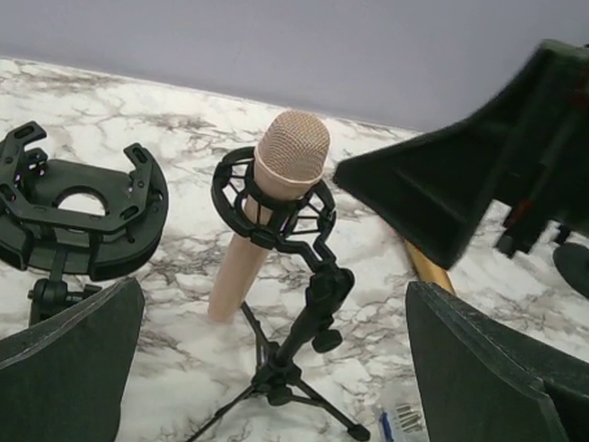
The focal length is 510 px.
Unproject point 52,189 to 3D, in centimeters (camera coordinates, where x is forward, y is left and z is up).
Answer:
(32.8, 15.6, 2.0)

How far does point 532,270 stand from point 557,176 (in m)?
0.61

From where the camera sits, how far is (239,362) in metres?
0.49

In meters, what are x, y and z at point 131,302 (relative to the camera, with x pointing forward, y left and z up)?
(0.138, 0.044, -0.022)

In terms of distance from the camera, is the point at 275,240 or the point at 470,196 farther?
the point at 275,240

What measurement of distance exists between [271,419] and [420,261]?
0.29 meters

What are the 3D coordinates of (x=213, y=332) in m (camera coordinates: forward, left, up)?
(0.499, 0.080, -0.110)

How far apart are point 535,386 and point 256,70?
29.19 inches

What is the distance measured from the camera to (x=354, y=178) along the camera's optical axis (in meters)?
0.26

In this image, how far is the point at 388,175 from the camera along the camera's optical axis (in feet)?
0.81

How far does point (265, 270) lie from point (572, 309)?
48.1 centimetres

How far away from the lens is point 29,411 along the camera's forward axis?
0.08m

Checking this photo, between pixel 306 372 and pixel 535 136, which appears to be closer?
pixel 535 136

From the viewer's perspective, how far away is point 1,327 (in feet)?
1.41

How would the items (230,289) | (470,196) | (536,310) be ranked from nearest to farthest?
(470,196), (230,289), (536,310)

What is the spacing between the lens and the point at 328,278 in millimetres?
347

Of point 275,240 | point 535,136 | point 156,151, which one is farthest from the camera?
point 156,151

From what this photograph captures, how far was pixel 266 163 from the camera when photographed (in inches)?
13.21

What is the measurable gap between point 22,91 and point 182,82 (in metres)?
0.22

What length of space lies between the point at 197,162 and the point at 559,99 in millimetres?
515

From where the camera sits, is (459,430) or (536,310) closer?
(459,430)

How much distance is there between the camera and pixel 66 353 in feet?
0.32

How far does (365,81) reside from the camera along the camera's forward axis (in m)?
0.82
